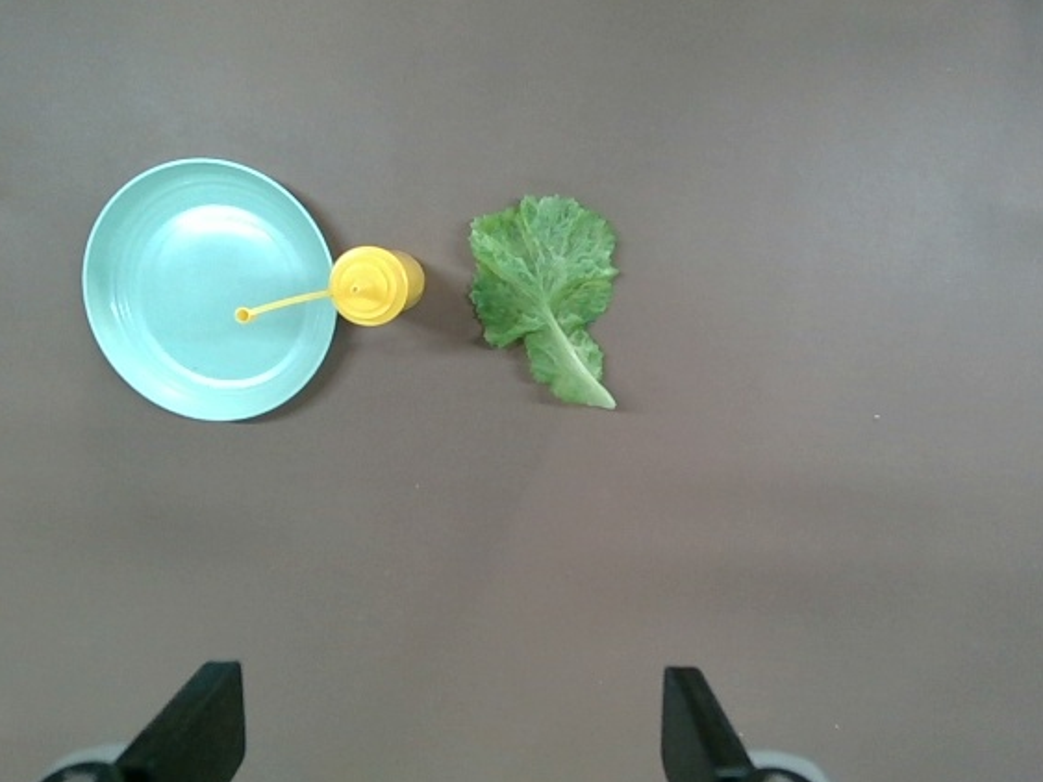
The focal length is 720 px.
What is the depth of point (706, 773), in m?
0.12
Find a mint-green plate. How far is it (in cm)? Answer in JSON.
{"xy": [199, 238], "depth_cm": 55.8}
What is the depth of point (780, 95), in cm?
53.3
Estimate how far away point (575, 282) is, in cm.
54.8
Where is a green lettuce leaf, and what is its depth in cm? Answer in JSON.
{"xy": [545, 275], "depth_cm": 54.5}
